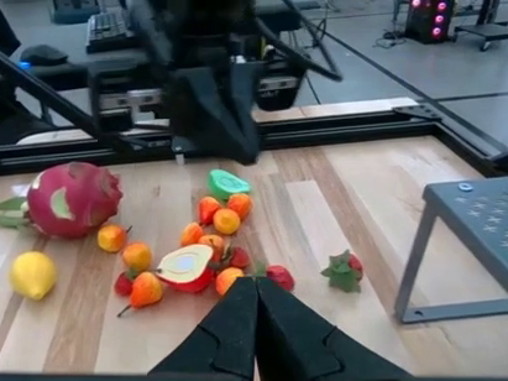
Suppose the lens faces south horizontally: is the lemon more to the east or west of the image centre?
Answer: East
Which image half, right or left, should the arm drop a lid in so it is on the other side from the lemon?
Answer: Right
